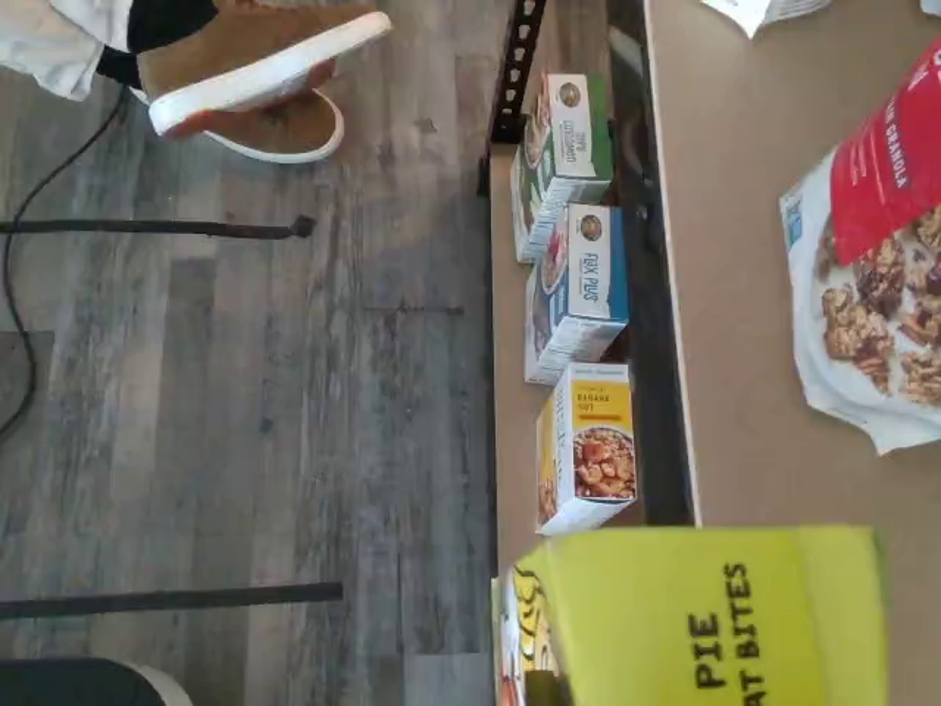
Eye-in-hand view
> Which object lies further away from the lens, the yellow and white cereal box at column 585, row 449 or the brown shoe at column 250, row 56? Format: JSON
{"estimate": "brown shoe"}
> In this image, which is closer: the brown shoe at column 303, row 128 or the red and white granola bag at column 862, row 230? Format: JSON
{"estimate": "red and white granola bag"}
